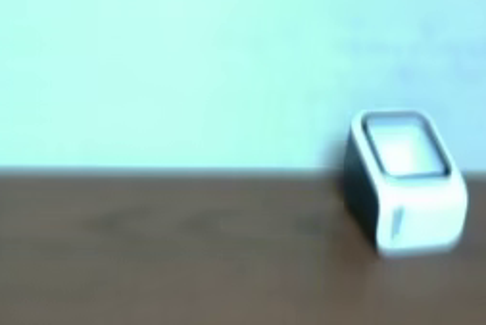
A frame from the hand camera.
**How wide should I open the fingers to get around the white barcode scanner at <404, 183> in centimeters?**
Approximately 12 cm

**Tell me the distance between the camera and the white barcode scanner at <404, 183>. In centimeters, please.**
Approximately 55 cm

